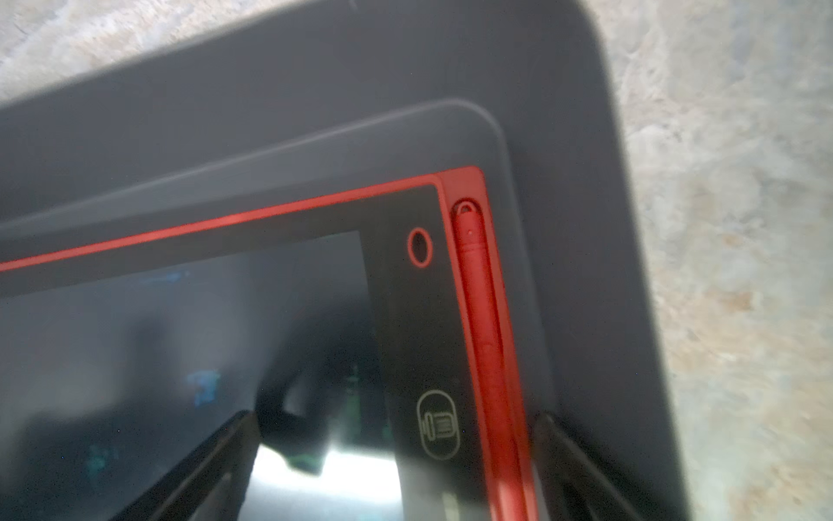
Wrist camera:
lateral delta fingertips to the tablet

Estimate: 2.5cm left.

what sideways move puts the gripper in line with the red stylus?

About 2.2cm right.

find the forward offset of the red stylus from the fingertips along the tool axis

About 2.6cm.

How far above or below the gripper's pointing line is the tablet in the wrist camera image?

About 3.3cm up.

